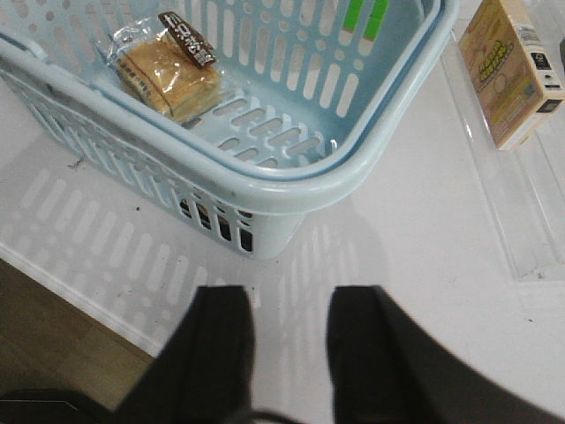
- camera range to pixel <341, 318>: 10 centimeters
- nearer of pixel <310, 183> and pixel <170, 297>: pixel <310, 183>
- distance from camera to pixel <208, 124>: 43 centimeters
- which farther pixel <39, 365> vs pixel <132, 71>: pixel <39, 365>
- pixel <279, 332> z distance from camera: 35 centimeters
- pixel <39, 365>–pixel <341, 318> distance: 111 centimeters
